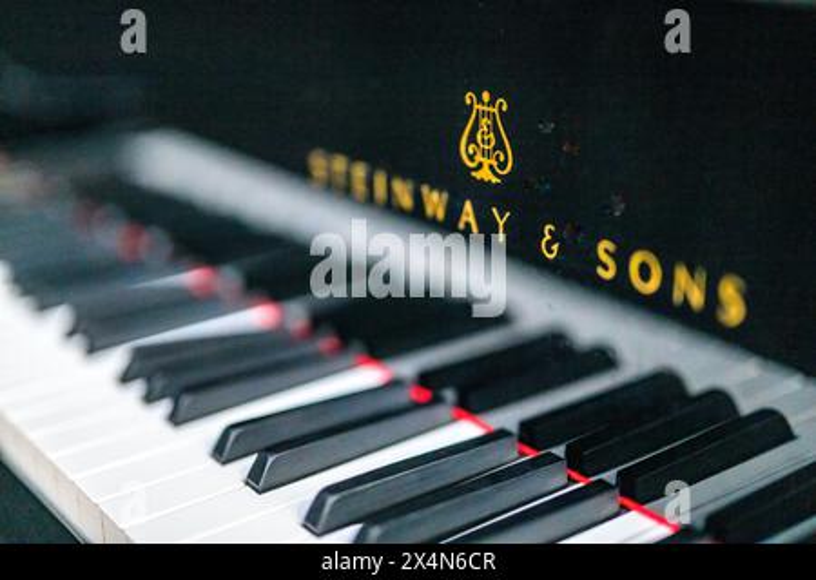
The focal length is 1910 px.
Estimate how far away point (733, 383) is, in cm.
71.9
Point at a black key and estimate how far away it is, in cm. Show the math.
Pixel: (407, 481)
Edge pixels: (303, 521), (514, 441)
Size in pixels = √((514 − 303)² + (521 − 441)²) = 226 px
Actual size ≈ 8.7 cm
Distance = focal length × actual size / size in pixels = 1910 × 8.7 / 226 = 73.5 cm
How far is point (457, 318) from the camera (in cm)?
81.3
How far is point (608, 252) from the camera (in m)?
0.732
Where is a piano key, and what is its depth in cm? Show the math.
Pixel: (278, 501)
Edge pixels: (129, 537), (477, 432)
Size in pixels = √((477 − 129)² + (537 − 432)²) = 363 px
Actual size ≈ 14.0 cm
Distance = focal length × actual size / size in pixels = 1910 × 14.0 / 363 = 73.7 cm
